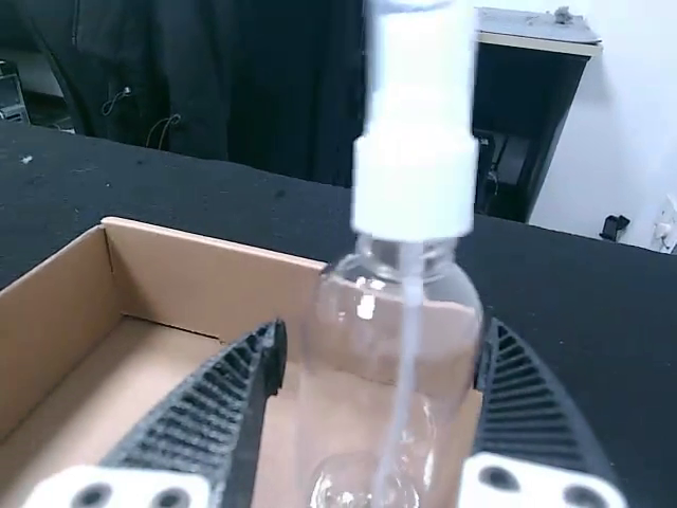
Estimate the distance from the camera to the surface at (293, 373).
(A) 19.7 cm
(B) 11.2 cm
(A) 19.7 cm
The surface at (241, 394) is how far from the camera?
(A) 19.3 cm
(B) 9.5 cm
(B) 9.5 cm
How far away from the viewer does the surface at (651, 236) sit?
(A) 122.4 cm
(B) 77.8 cm
(C) 192.3 cm
(A) 122.4 cm
